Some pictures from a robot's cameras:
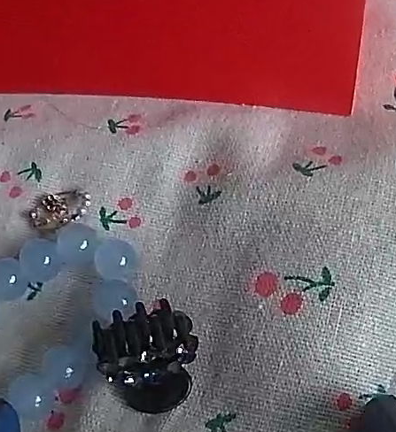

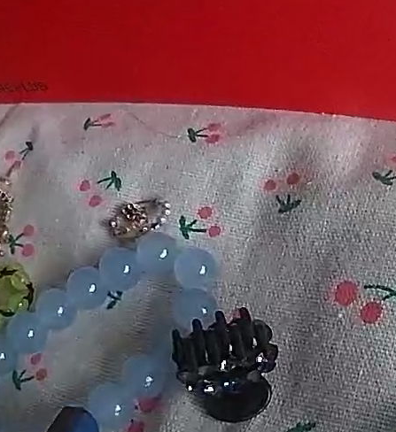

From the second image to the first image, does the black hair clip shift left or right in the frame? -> left
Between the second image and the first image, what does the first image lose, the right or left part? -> left
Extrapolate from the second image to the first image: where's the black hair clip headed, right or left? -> left
